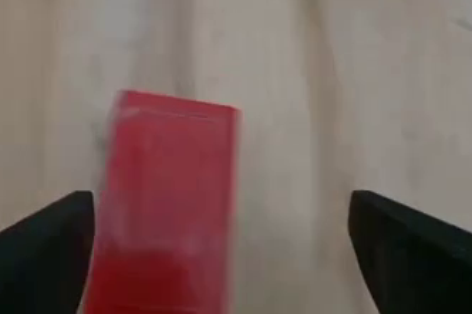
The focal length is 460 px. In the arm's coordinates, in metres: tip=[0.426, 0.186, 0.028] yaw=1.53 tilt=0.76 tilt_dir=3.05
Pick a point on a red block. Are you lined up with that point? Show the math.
Red block: at (162, 213)
Spot straight below the gripper: (216, 213)
Gap right in the picture ≈ -0.013 m
Gap up in the picture ≈ -0.001 m
Picture right, in the arm's axes = (cos(yaw), sin(yaw)) = (cos(1.53), sin(1.53)) = (0.041, 0.999)
Picture up, in the arm's axes = (-sin(yaw), cos(yaw)) = (-0.999, 0.041)
Move = gap right * picture right + gap up * picture up = -0.013 * (0.041, 0.999) + (-0.001) * (-0.999, 0.041) = (0.000, -0.013) m
Target = tip + move = (0.426, 0.186) + (0.000, -0.013) = (0.426, 0.173) m
Length of the move = sqrt(0.000^2 + (-0.013)^2) = 0.013 m
Lined up (within 0.02 m)? 0.013 < 0.02, so yes
